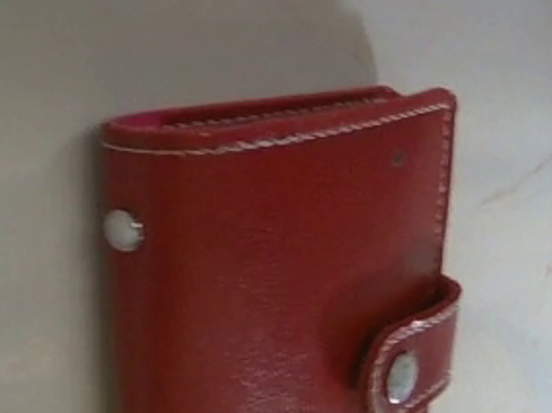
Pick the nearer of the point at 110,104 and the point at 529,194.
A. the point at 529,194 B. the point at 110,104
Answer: B. the point at 110,104
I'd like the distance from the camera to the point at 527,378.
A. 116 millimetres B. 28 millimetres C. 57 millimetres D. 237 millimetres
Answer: D. 237 millimetres
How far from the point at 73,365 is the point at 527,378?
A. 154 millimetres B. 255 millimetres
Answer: A. 154 millimetres
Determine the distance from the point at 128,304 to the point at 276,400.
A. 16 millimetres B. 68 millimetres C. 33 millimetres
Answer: C. 33 millimetres
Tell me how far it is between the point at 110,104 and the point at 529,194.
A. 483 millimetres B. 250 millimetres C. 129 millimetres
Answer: C. 129 millimetres
